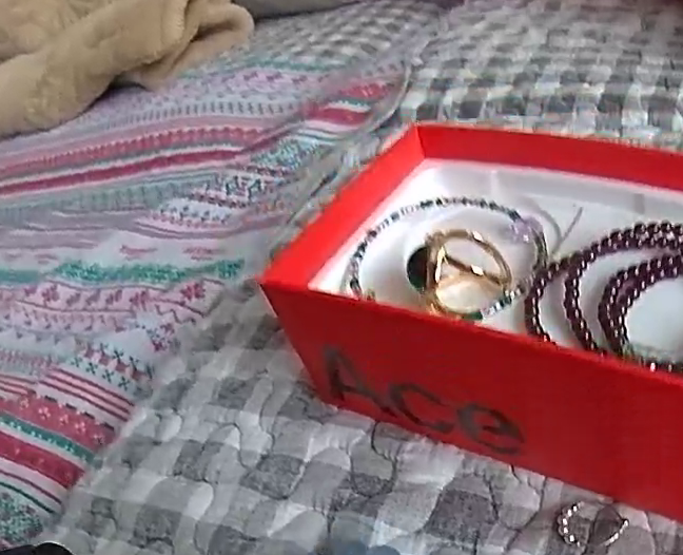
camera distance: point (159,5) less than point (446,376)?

no

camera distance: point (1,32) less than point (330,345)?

no

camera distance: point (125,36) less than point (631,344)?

no

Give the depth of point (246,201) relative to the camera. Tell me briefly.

Looks like 18.3 inches.

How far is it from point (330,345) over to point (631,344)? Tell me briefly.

About 3.4 inches, straight-line.

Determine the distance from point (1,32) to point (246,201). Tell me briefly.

Looks like 33.2 inches.

